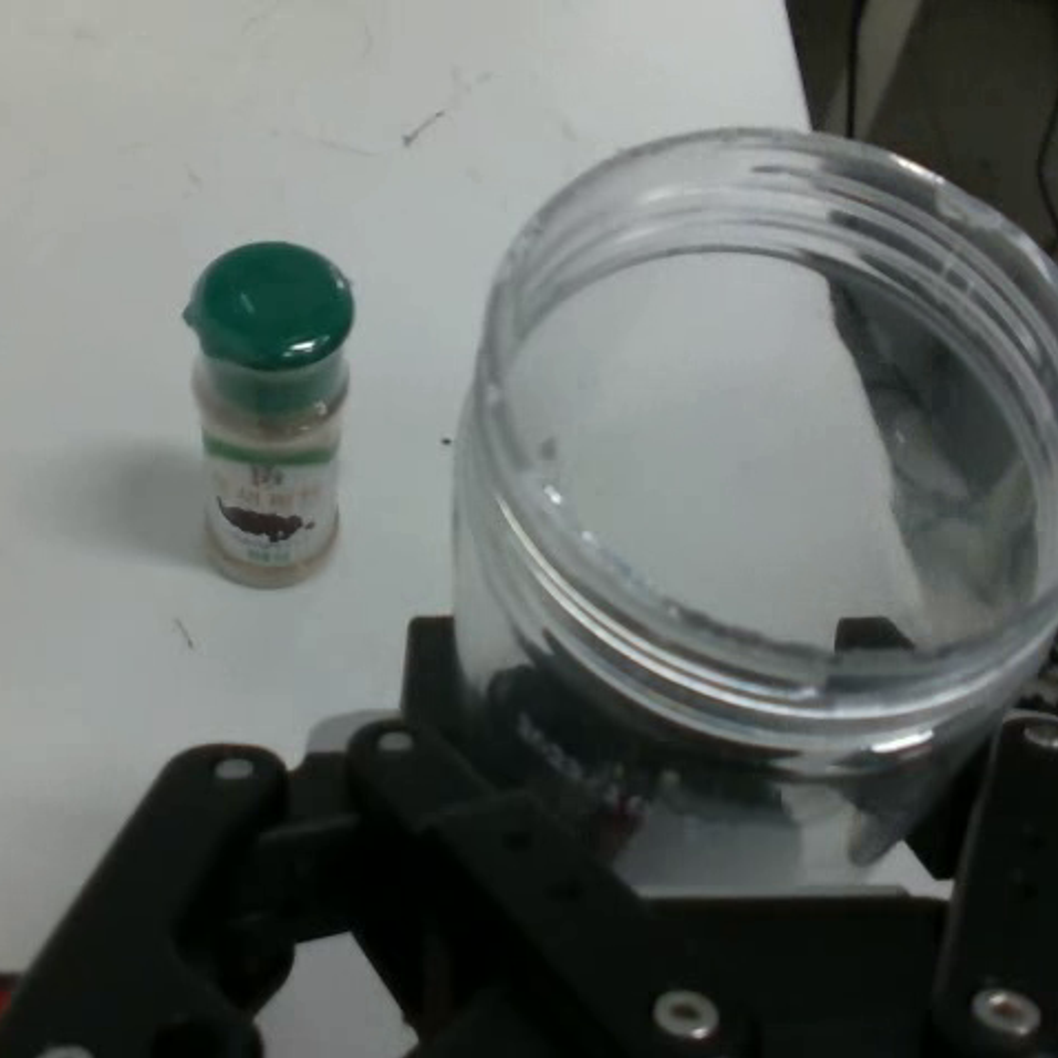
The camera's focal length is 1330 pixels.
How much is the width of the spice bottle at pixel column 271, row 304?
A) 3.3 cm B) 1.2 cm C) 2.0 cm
A
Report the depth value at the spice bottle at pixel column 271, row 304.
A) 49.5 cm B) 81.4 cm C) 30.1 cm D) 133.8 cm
C
